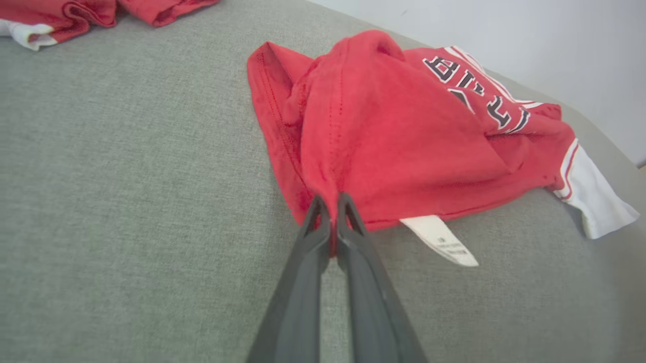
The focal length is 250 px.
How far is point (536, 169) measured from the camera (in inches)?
8.78

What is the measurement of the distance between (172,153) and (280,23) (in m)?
0.203

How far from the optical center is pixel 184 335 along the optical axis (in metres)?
0.106

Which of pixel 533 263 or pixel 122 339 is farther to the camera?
pixel 533 263

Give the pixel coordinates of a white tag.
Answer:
(439,241)

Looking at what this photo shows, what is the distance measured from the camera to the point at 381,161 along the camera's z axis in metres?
0.137

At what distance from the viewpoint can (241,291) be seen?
0.396 feet

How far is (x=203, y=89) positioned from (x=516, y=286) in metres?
0.264

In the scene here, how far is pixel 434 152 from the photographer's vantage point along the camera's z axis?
15.2 cm

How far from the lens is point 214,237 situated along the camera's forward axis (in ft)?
0.419

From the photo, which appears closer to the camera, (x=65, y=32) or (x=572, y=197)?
(x=65, y=32)

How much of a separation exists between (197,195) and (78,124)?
0.082 metres

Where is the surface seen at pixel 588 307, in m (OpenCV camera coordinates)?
(0.210, 0.093, 0.182)

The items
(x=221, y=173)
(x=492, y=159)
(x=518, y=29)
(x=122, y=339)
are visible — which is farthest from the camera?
(x=518, y=29)

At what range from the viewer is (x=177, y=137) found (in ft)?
0.482

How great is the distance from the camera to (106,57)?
0.530 ft

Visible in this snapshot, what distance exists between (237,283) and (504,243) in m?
0.193

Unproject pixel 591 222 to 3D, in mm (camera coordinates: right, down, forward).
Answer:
(255, 30, 222)
